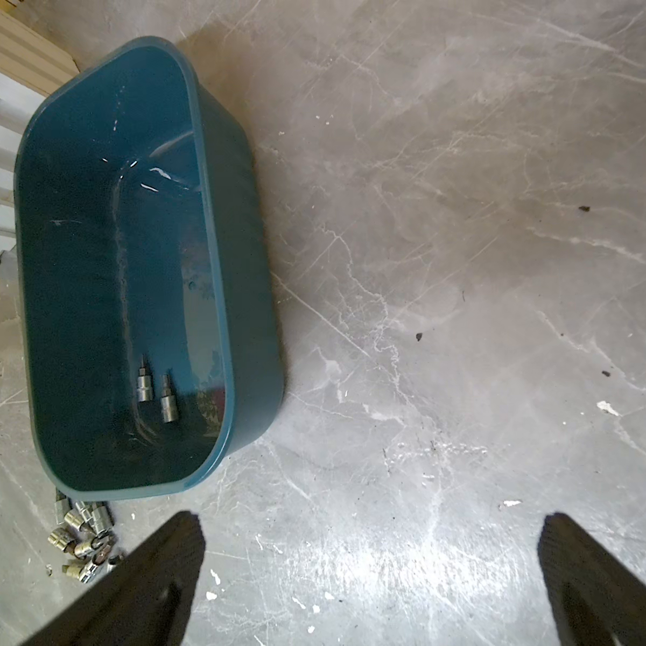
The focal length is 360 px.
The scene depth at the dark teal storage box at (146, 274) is 11.5 inches.
